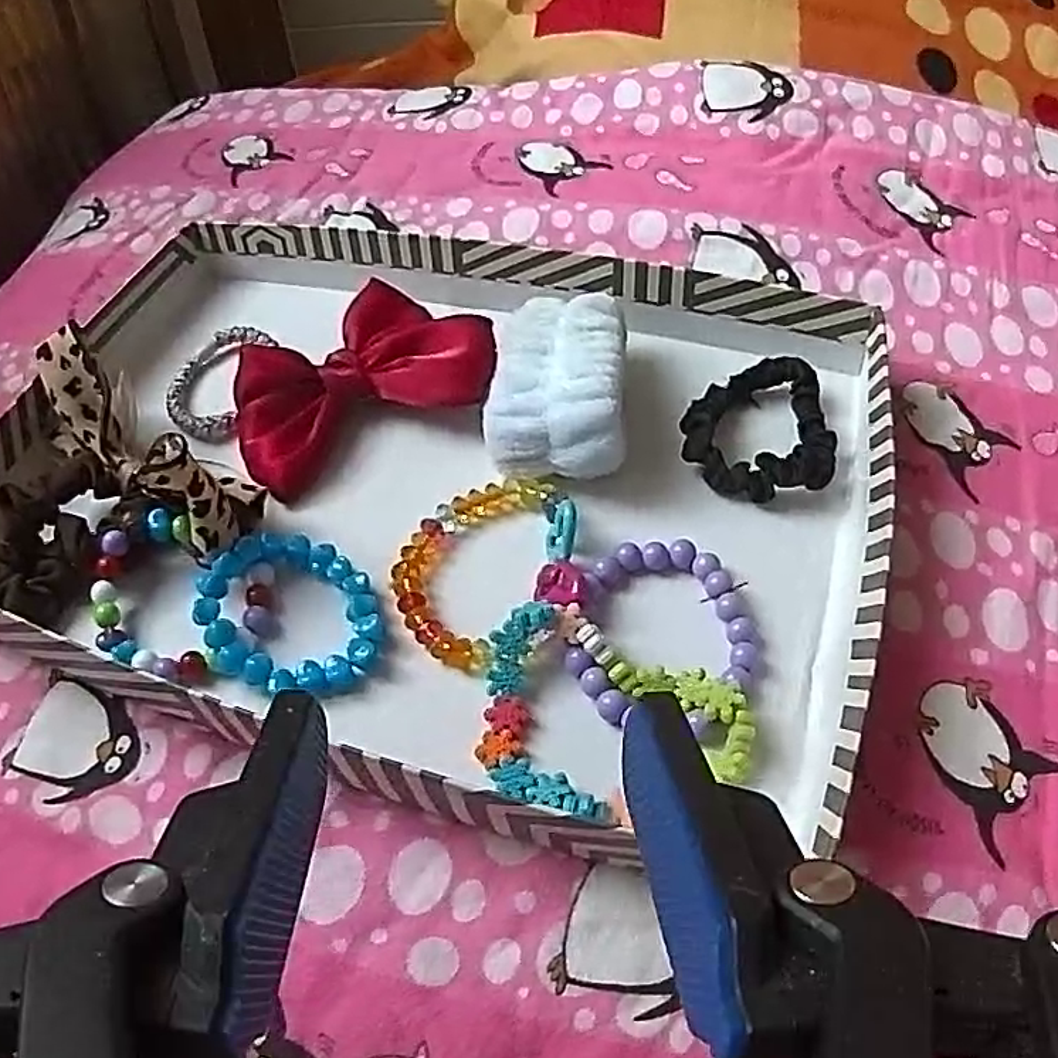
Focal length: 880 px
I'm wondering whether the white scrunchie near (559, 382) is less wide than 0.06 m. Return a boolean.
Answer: true
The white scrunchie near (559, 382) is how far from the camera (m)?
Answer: 0.299 m
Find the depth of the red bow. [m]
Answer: 0.345 m
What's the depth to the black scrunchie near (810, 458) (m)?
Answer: 0.290 m
